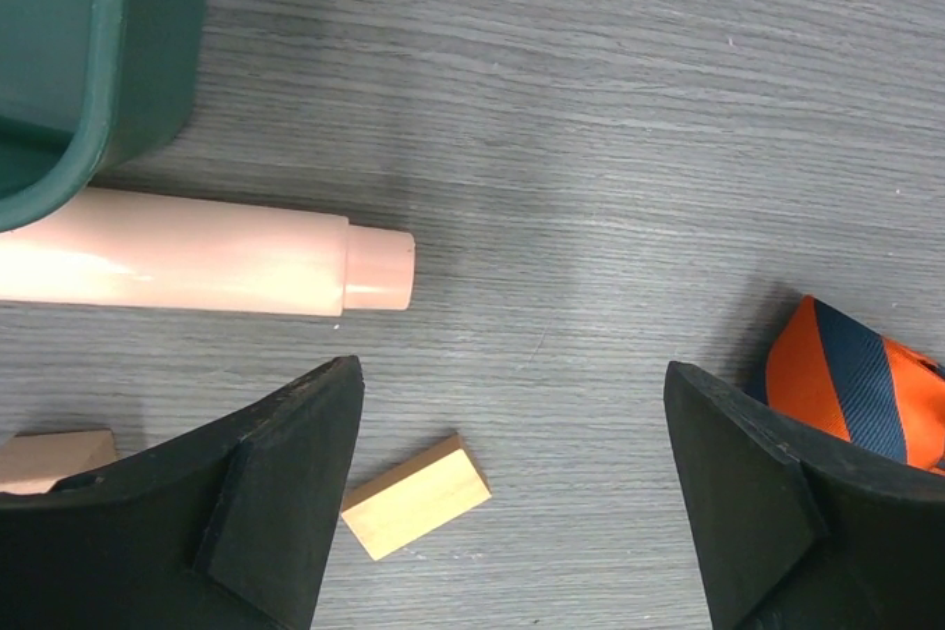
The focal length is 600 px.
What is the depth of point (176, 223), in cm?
16.5
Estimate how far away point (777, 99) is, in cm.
22.1
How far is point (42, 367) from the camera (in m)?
0.192
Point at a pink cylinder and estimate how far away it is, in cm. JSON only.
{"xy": [181, 254], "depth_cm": 16.4}
